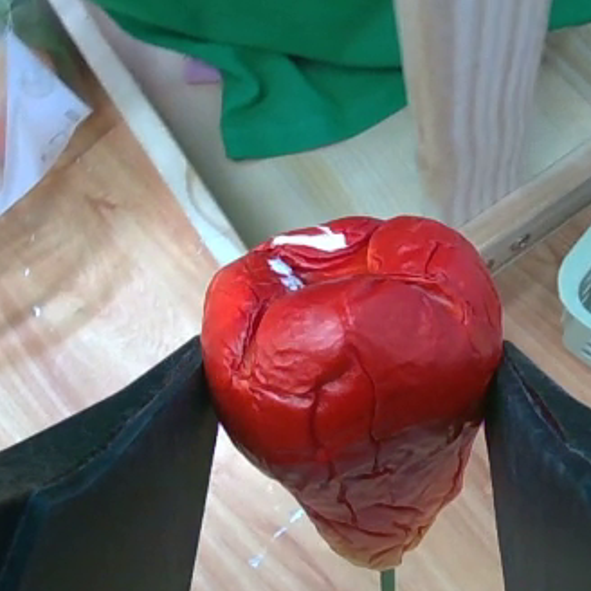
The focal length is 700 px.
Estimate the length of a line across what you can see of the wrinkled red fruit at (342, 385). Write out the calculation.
Real size ≈ 5.3 cm
Endpoints: (258, 465), (478, 258)
Apparent size = sqrt((478 - 258)^2 + (465 - 258)^2) = 302 px
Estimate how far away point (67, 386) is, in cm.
38.1
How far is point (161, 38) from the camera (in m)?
0.382
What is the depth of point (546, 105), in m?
0.403
